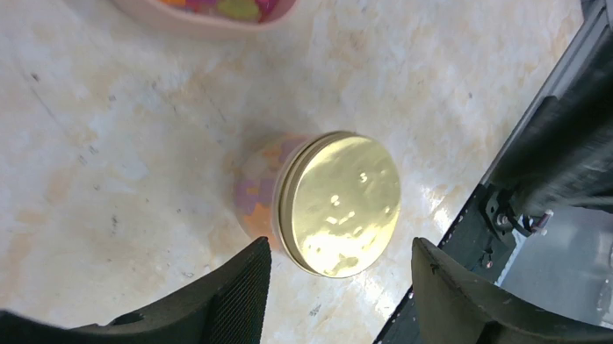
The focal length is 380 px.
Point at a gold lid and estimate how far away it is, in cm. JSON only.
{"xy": [339, 204], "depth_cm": 20.9}
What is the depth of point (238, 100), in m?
0.24
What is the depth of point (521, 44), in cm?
43.7
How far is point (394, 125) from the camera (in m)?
0.33
